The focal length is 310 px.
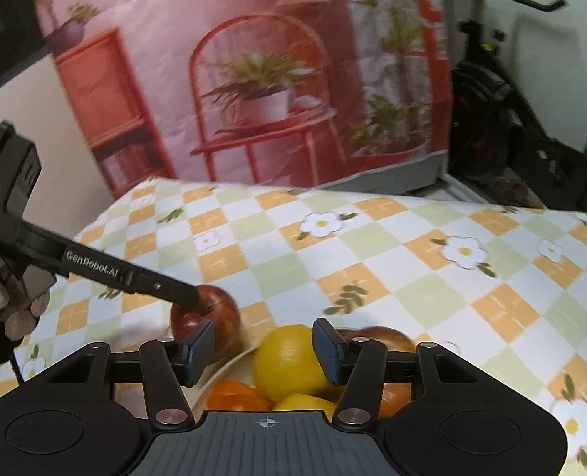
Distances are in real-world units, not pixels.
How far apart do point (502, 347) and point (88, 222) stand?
4.532ft

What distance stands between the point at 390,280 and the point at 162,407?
27.0cm

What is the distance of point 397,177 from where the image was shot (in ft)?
3.700

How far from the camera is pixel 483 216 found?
34.8 cm

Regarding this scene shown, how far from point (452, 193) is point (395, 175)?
1.033 ft

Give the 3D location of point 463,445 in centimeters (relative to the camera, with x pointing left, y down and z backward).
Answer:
(-3.3, 3.8, -4.2)

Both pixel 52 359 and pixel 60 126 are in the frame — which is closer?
pixel 52 359

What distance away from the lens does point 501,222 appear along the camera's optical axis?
0.333 meters

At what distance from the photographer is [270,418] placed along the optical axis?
5.6cm

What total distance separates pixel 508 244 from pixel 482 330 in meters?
0.135

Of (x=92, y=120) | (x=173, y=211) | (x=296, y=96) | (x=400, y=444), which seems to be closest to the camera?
(x=400, y=444)

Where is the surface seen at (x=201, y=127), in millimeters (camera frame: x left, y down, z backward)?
(251, -314, -811)

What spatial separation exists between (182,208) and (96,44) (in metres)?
0.563

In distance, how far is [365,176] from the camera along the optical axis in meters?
1.083

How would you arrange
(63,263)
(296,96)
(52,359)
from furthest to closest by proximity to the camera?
(296,96), (52,359), (63,263)

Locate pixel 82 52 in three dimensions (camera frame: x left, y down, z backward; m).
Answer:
(0.533, -0.503, -0.564)

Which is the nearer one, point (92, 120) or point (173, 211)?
point (173, 211)

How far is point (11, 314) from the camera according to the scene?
5.92 inches

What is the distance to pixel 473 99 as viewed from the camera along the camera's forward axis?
0.954 meters

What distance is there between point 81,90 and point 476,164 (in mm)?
1392

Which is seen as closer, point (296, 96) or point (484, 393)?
point (484, 393)

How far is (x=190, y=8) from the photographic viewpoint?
0.612 meters

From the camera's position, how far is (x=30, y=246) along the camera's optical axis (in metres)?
0.137
